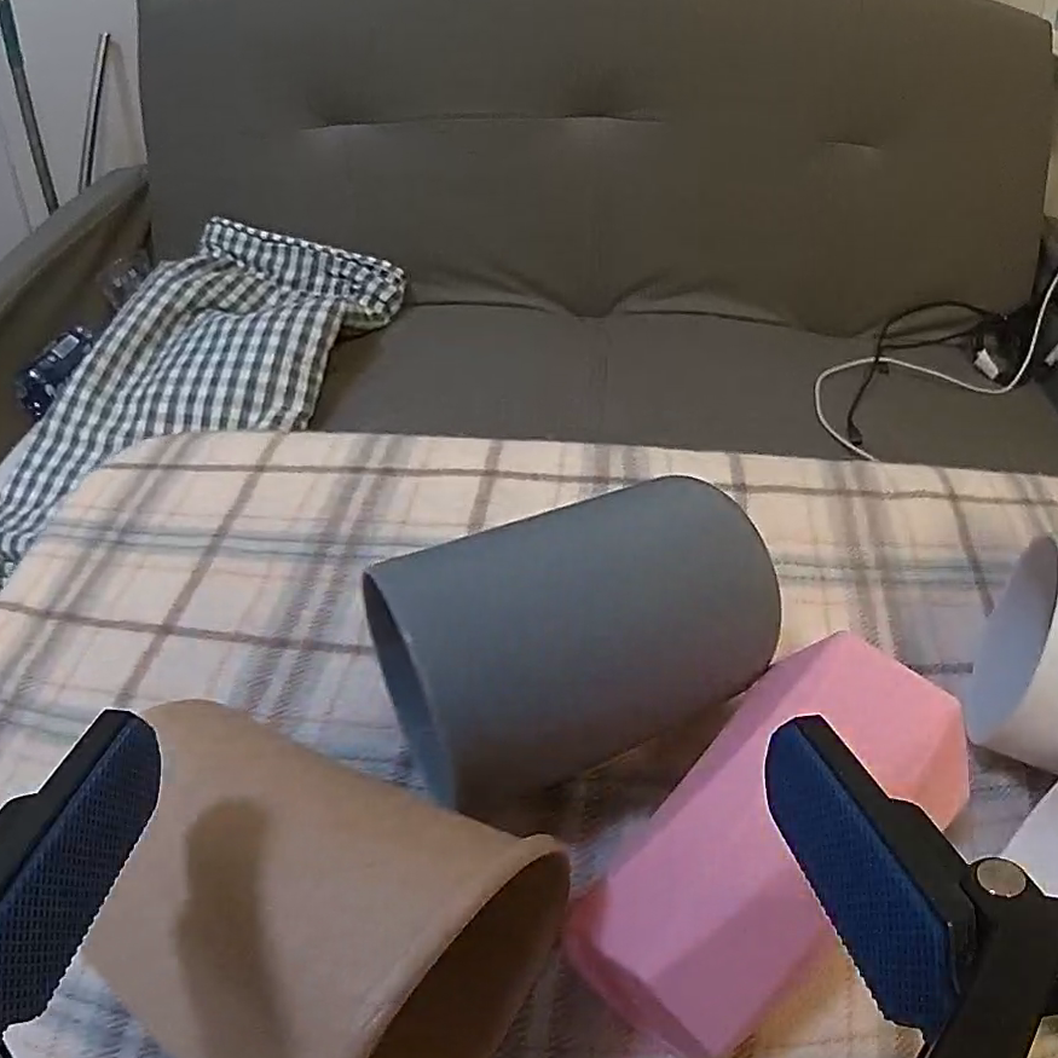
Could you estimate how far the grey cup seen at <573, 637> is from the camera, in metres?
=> 0.168 metres
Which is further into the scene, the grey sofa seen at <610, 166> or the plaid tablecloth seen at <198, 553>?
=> the grey sofa
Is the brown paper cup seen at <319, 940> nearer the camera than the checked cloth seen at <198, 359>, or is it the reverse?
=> the brown paper cup
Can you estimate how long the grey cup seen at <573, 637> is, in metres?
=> 0.111 metres
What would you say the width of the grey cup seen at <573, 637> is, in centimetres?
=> 6.5 centimetres
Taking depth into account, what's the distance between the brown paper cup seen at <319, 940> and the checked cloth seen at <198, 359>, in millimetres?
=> 675 millimetres
